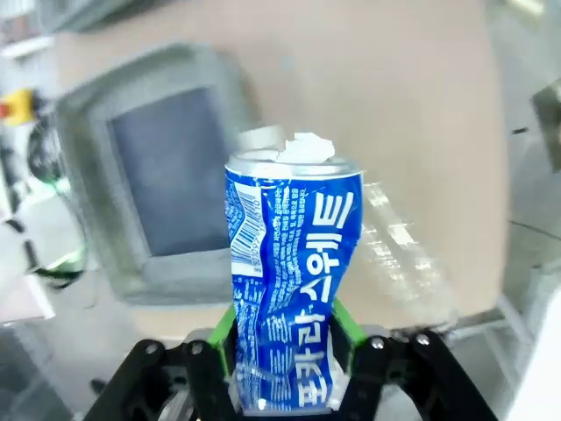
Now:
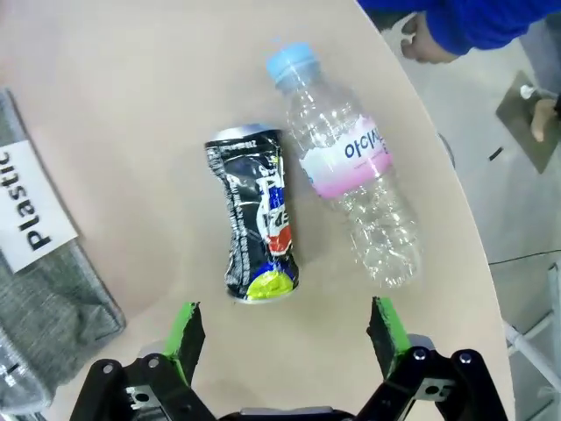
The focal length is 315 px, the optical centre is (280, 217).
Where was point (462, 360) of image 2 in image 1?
on the gripper
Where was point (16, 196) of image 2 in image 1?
out of view
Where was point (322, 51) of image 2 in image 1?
out of view
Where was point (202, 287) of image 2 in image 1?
out of view
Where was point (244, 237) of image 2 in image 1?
out of view
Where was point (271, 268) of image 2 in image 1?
out of view
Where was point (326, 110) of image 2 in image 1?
out of view
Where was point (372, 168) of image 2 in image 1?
out of view
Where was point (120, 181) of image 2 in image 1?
out of view
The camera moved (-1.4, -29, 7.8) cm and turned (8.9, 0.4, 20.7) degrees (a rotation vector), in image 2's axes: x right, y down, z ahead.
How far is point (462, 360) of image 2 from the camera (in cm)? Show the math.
Same point in image 1: it moves with the camera, so can't triangulate
Estimated depth ≈ 8.2 cm
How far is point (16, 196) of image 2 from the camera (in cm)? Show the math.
Same point in image 1: out of view, so can't triangulate
Estimated depth ≈ 19.6 cm
